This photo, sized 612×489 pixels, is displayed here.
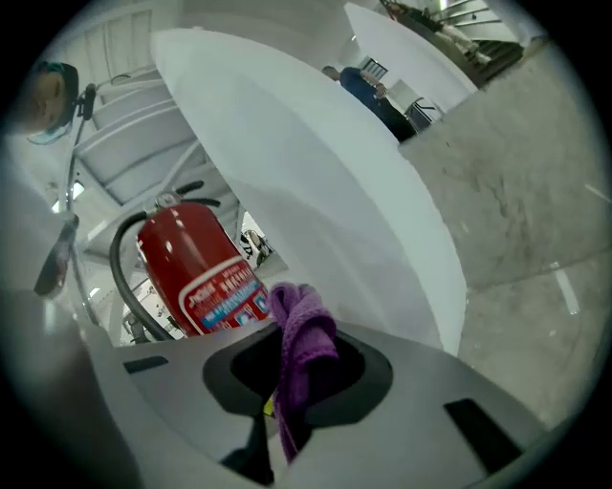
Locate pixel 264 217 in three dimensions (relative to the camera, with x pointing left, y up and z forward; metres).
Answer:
(0.065, 0.044, 0.225)

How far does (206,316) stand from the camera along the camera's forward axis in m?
0.119

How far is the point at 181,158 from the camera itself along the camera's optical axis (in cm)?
26.1

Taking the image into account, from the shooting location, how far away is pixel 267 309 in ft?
0.527

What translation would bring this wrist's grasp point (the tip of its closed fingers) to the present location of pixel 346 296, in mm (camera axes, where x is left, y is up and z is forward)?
(-64, -19, 83)

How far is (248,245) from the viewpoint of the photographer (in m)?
1.341

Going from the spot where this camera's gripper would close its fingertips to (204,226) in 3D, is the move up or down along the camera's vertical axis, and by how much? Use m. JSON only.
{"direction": "up", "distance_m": 0.075}

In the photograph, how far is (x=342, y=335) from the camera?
3.03 inches

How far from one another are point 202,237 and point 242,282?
71 mm

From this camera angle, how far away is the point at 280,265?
0.707m

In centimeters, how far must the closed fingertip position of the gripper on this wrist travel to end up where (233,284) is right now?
8.2

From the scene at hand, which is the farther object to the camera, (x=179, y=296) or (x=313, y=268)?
(x=313, y=268)

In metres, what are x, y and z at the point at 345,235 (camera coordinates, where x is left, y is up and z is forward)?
(-0.039, 0.009, 0.137)

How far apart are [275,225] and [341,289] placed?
133 mm

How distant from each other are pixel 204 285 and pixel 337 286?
0.161m

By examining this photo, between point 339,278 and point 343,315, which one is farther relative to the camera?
point 343,315

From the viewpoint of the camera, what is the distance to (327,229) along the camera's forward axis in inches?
5.85

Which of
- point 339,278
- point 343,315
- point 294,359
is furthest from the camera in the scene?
point 343,315

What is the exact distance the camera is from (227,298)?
13.5 cm

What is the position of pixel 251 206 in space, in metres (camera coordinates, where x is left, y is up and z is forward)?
(0.092, 0.066, 0.236)

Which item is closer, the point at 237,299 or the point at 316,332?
the point at 316,332

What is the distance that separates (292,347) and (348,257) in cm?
10.5

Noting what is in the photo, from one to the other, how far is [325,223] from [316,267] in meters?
0.080

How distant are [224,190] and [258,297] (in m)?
0.493

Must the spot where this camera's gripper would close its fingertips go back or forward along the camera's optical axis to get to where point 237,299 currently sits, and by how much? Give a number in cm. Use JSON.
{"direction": "forward", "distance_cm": 3.4}

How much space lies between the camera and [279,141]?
4.89 inches

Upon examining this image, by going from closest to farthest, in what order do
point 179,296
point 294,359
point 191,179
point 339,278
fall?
point 294,359, point 179,296, point 339,278, point 191,179
